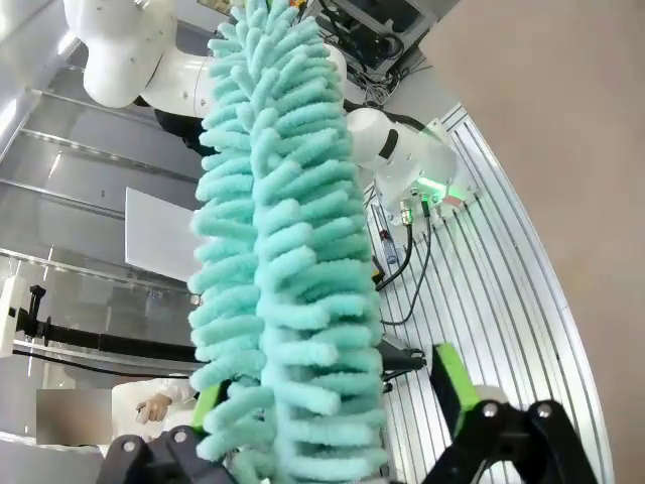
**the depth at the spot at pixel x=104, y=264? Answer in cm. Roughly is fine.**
I'd estimate 243 cm.

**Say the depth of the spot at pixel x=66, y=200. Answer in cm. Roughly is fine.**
The depth is 237 cm.

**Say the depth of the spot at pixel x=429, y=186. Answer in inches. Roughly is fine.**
It's about 29 in away.

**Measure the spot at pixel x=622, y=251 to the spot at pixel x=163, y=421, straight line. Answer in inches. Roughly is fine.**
About 59 in.

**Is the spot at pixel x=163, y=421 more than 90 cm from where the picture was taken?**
yep

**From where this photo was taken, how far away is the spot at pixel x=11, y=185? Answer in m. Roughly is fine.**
I'd estimate 2.07 m.

